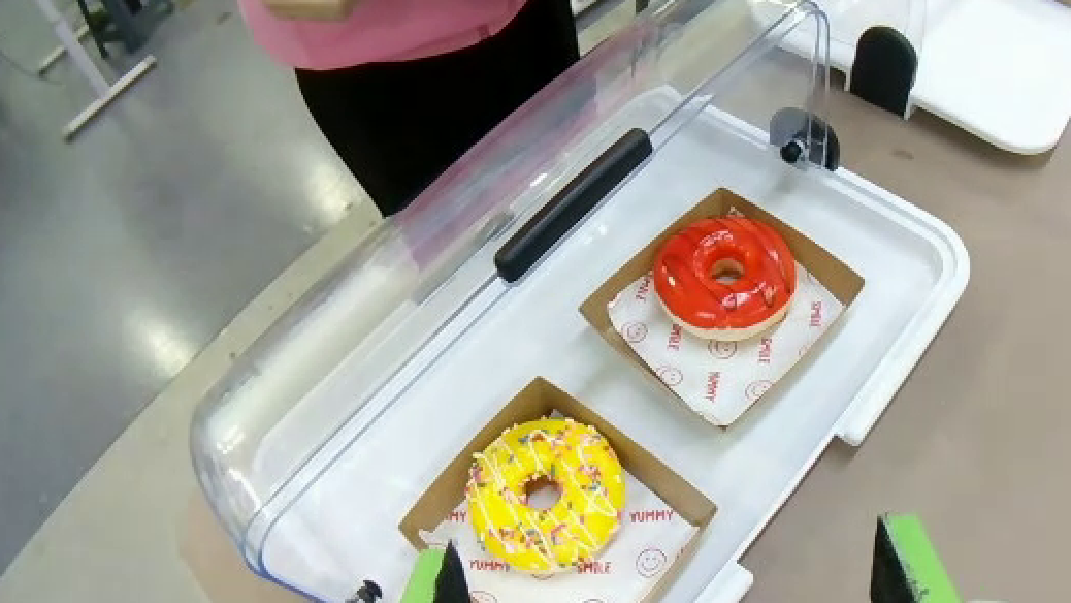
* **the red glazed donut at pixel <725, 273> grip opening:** 3.6 inches
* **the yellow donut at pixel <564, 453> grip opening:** 3.7 inches
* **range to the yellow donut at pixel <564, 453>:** 17.0 inches
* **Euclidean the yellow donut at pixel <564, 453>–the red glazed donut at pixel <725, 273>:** 6.4 inches
